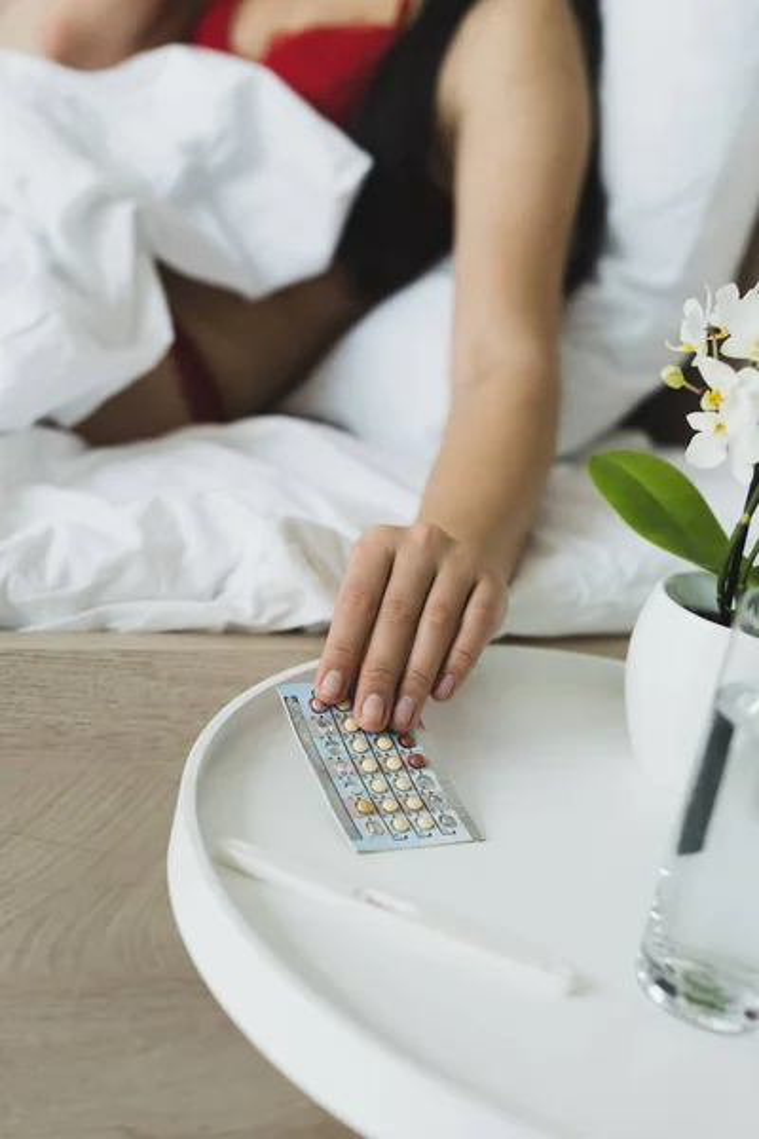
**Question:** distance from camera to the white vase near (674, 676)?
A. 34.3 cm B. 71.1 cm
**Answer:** B.

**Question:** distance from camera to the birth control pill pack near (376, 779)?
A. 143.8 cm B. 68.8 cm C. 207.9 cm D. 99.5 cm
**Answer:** B.

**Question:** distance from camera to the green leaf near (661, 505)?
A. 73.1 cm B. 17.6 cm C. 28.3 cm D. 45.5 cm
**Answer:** A.

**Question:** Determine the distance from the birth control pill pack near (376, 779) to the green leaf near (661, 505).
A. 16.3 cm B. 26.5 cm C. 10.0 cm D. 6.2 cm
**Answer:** A.

